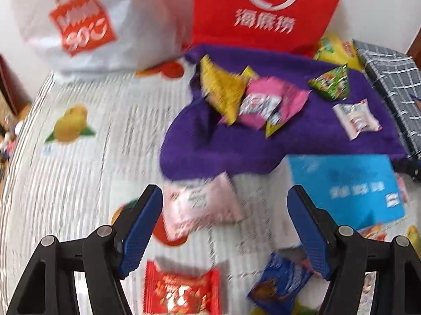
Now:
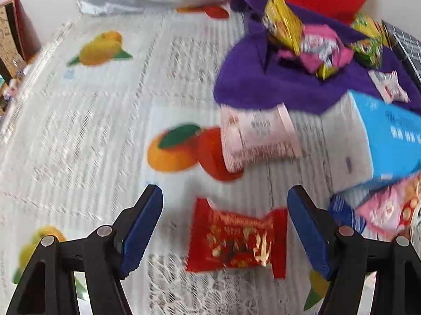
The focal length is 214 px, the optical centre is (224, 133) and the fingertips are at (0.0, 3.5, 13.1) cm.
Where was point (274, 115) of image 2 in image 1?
[212, 186]
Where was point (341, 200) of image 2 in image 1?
[280, 258]
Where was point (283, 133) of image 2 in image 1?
[221, 202]
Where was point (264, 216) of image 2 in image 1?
[200, 275]
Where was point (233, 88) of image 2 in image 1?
[175, 163]
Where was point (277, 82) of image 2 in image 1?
[219, 150]
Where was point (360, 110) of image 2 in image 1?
[295, 176]
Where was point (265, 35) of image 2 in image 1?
[204, 103]
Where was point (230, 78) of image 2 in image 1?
[170, 154]
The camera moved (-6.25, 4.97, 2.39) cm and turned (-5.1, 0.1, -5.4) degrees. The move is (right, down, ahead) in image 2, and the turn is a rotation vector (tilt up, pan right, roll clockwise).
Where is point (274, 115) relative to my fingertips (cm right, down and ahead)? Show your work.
In image 1: (212, 186)
Lens distortion: small
Corrected for the turn = (212, 186) rotated by (5.1, -0.1, 5.4) degrees = (208, 165)
Parallax in x = 208 - 274 = -66 px
Pixels from centre = 208 - 224 = -16 px
Depth = (focal length * move right - pixels from centre * move ahead) / parallax = (214 * (-6.25) - (-16) * 2.39) / (-66) = (-1337.5 - (-38.24)) / (-66) = -1299.26 / (-66) = 19.7 cm
Right of the camera = (x - centre x) * depth / focal length = (274 - 224) * 19.7 / 214 = 4.6 cm
Down from the camera = (y - centre y) * depth / focal length = (115 - 133) * 19.7 / 214 = -1.7 cm
Offset = (right, down, depth) - fingertips = (4.6, -1.7, 19.7) - (0.0, 3.5, 13.1) = (4.6, -5.2, 6.6) cm
If I closed now, would that point be between the fingertips? no
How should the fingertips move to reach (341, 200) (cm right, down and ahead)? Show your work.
In image 1: (280, 258)
Lens distortion: too large to triangulate
Depth by eye: about 16.7 cm
Right of the camera: about 10.7 cm
Down from the camera: about 6.2 cm
Offset = (right, down, depth) - fingertips = (10.7, 6.2, 16.7) - (0.0, 3.5, 13.1) = (10.7, 2.7, 3.6) cm
If I closed now, would that point be between the fingertips? no
